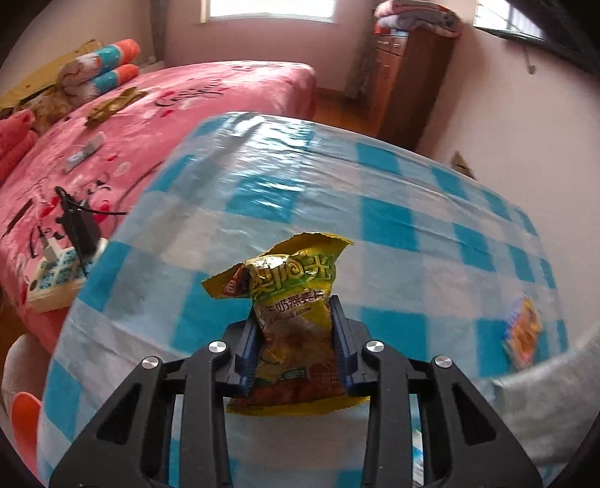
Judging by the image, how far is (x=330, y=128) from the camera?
0.29 m

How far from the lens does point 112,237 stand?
5.77 inches

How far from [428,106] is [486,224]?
4.462 feet

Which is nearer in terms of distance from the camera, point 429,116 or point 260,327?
point 260,327

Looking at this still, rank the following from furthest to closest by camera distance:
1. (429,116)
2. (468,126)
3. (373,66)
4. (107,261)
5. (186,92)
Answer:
(373,66)
(429,116)
(468,126)
(186,92)
(107,261)

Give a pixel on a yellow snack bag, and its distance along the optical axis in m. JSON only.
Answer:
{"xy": [291, 323], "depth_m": 0.094}

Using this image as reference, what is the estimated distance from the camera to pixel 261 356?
93mm

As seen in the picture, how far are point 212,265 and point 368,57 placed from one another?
7.998ft

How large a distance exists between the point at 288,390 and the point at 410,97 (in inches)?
62.01

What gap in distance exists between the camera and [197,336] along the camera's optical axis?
12.2cm

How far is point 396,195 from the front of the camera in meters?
0.23

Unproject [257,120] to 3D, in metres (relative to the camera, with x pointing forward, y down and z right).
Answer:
(0.278, -0.170, -0.053)

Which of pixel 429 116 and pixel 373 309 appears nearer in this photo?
pixel 373 309

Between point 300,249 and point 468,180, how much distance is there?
1.134 ft

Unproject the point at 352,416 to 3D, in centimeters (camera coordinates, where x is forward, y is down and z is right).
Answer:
(10.5, 10.1, 3.3)

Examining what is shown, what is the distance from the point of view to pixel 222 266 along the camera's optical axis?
0.501ft

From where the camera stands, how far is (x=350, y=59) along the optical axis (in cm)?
171.0

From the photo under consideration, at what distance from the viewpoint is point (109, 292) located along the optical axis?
0.397ft
